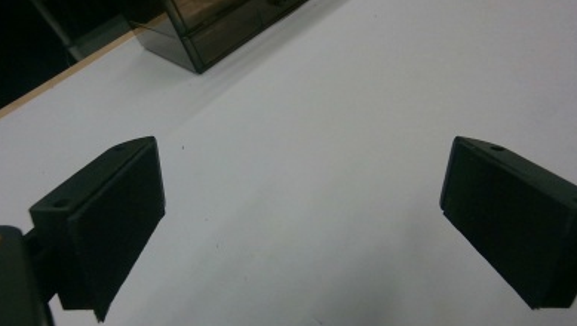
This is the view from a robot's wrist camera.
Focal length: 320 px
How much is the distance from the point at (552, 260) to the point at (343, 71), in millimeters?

191

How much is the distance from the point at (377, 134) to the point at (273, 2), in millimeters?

194

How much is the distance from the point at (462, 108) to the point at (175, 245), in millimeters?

174

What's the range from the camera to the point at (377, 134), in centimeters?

18.5

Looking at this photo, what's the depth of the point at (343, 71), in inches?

9.3

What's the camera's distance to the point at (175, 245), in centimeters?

16.8

